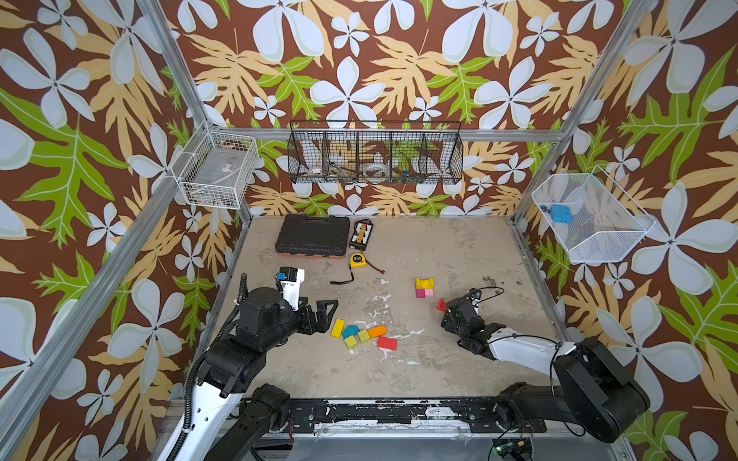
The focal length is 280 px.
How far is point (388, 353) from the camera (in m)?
0.865
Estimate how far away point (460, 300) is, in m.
0.734
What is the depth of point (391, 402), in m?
0.782
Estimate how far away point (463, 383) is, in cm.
81.9
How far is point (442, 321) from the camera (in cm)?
86.7
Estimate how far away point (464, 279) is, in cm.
103.8
